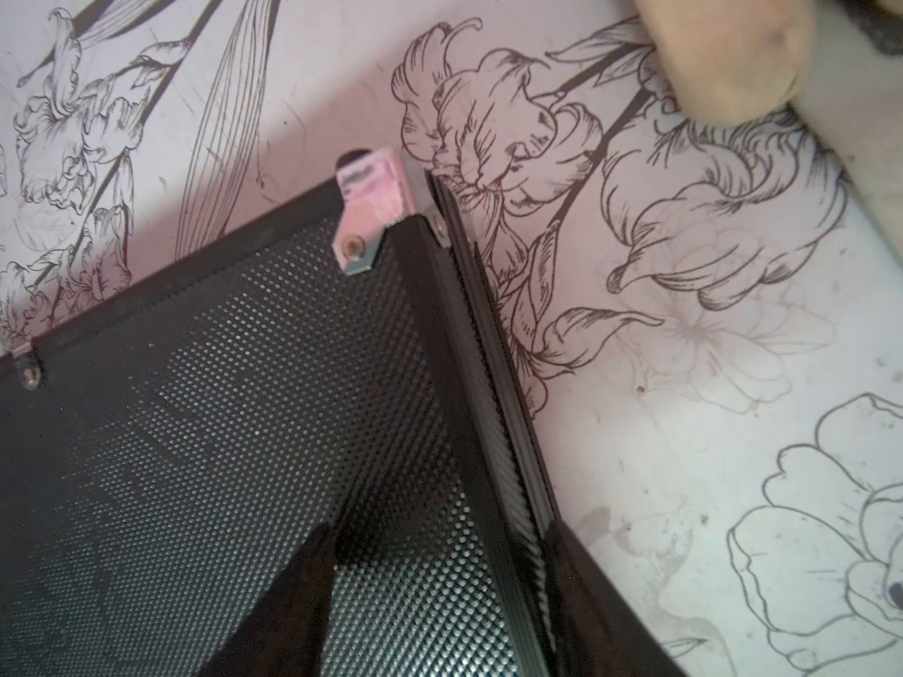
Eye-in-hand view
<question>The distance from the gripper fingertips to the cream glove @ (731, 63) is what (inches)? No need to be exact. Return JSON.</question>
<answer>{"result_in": 5}</answer>
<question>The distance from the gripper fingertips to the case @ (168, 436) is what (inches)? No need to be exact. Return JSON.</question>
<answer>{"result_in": 3}</answer>
